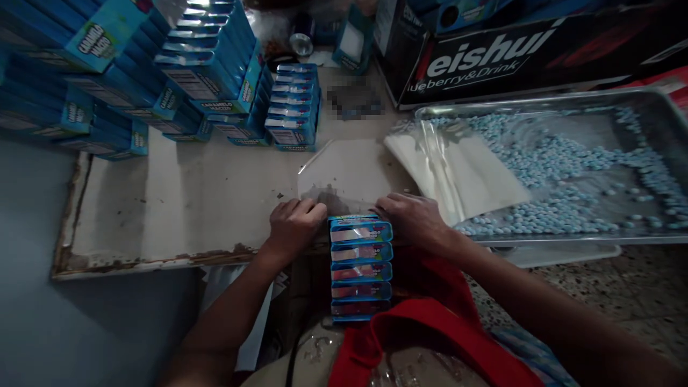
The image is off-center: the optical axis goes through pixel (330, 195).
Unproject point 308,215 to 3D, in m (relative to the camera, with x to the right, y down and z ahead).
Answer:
(-0.033, 0.040, 0.262)

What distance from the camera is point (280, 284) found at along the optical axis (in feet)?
2.101

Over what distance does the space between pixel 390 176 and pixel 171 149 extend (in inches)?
20.67

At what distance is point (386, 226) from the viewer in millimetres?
231

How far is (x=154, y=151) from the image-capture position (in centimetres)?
41.8

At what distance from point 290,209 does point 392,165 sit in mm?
256

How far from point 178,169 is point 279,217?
342mm

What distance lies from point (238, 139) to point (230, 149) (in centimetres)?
5.3

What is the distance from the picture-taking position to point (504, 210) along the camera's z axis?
0.338m

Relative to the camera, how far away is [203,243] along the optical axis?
36.4 cm

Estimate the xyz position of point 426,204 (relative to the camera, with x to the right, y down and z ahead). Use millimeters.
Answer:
(142, 16, 252)

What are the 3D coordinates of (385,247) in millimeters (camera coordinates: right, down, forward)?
(75, 93, 234)

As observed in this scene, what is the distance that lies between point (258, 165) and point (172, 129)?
205 millimetres

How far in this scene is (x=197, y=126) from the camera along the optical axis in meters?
0.387

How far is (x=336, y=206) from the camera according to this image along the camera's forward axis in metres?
0.355

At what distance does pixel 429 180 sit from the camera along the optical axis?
0.360 metres

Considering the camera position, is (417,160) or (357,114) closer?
(417,160)

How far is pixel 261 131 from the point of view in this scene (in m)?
0.359

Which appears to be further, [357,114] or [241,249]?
[357,114]

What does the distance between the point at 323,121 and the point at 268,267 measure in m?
0.426
